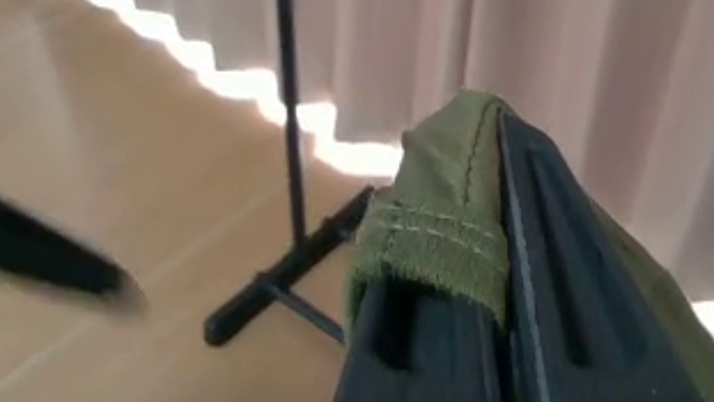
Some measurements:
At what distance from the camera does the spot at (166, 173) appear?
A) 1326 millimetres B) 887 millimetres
A
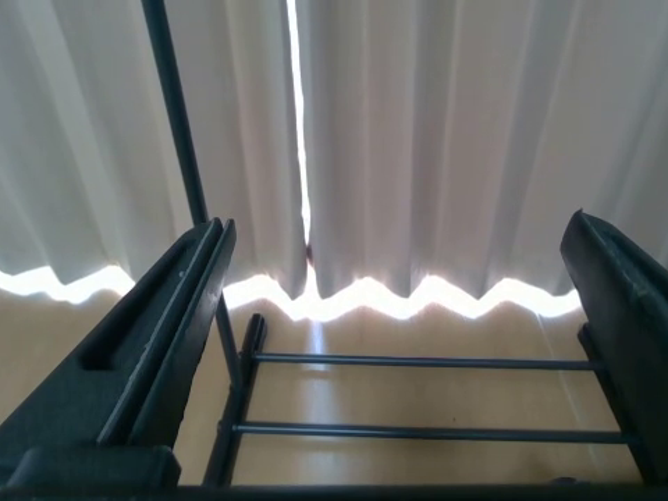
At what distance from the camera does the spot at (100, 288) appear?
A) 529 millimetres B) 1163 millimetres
B
